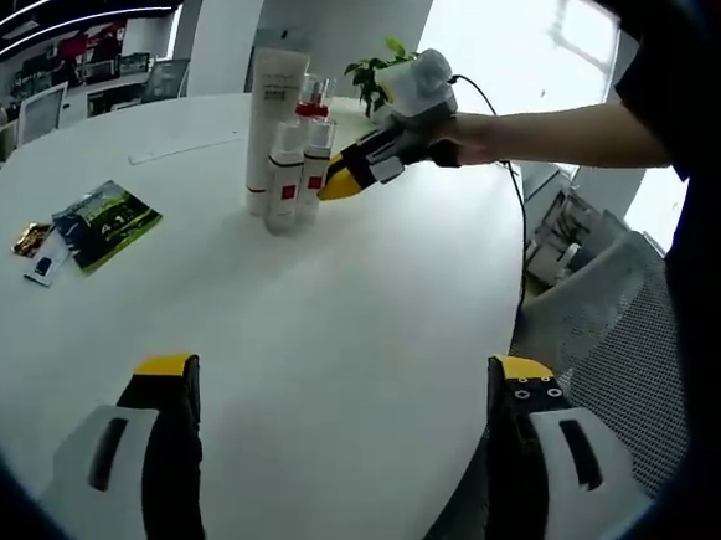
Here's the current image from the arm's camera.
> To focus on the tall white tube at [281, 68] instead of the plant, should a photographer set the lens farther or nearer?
nearer
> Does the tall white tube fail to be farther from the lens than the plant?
yes
